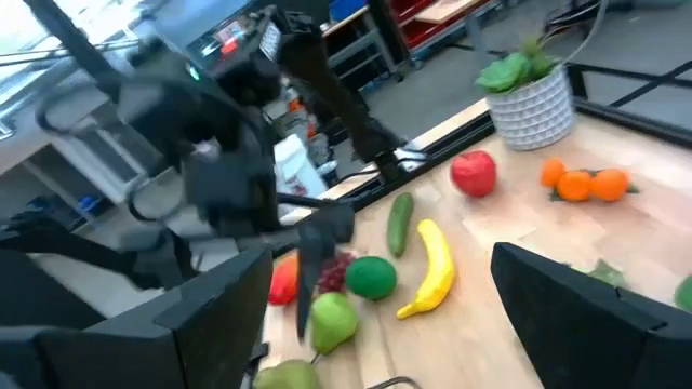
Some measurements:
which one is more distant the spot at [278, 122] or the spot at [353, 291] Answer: the spot at [278, 122]
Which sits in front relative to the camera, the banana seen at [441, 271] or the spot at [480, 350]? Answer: the spot at [480, 350]
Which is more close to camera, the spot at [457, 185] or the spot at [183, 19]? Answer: the spot at [457, 185]
